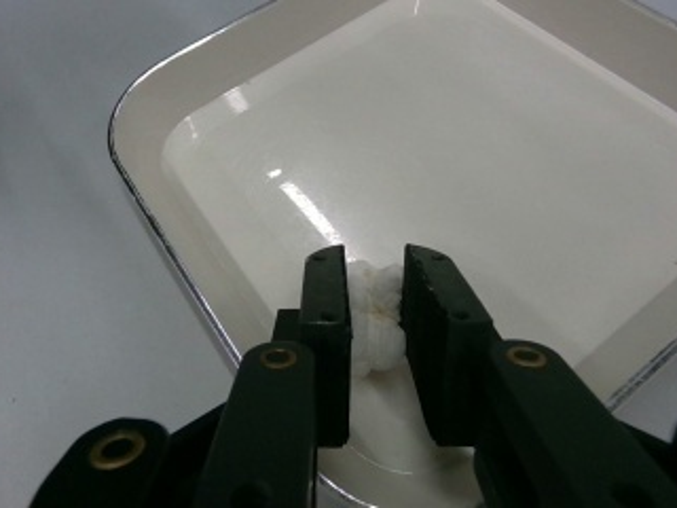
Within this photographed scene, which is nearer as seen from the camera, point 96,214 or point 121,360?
point 121,360

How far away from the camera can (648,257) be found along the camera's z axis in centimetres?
11.5

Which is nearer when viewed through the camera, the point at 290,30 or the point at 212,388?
the point at 212,388

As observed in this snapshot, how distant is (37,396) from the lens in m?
0.117

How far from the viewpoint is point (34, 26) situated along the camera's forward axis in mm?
194

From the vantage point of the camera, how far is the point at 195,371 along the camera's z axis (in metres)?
0.116

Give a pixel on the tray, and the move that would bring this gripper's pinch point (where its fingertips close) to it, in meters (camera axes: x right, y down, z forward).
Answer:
(565, 128), offset (0.060, -0.044, 0.025)

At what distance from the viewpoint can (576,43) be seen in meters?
0.150

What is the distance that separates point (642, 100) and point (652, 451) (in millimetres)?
119

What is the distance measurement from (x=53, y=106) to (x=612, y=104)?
19.1 centimetres

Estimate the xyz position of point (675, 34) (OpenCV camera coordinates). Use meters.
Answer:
(0.095, -0.062, 0.129)

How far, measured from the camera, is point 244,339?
4.49 inches

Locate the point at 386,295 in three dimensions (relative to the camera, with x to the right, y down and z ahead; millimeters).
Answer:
(10, 9, 96)

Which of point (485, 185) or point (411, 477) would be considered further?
point (485, 185)

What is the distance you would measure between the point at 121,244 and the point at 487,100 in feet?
0.398

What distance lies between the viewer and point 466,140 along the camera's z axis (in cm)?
13.9

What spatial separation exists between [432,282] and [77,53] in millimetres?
178

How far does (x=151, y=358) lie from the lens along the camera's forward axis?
0.389 feet
